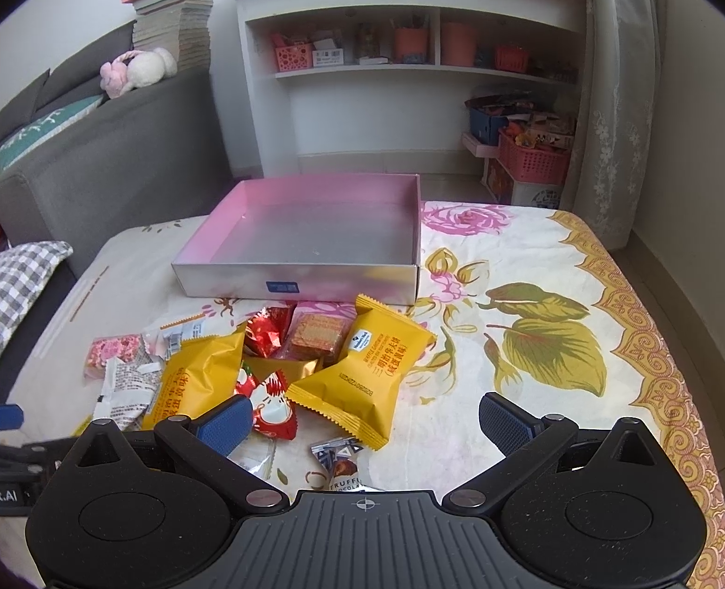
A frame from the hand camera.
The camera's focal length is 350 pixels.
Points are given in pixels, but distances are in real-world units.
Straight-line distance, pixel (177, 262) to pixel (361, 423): two hundred fifty-eight millimetres.
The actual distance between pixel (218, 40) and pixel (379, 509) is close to one thousand three hundred twenty-four millimetres.
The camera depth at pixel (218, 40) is eight hundred seventy-six millimetres.
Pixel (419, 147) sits one thousand two hundred twenty-six millimetres from the camera.
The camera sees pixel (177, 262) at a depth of three hundred thirty-four millimetres.
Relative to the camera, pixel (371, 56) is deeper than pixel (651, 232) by two hundred eight millimetres.
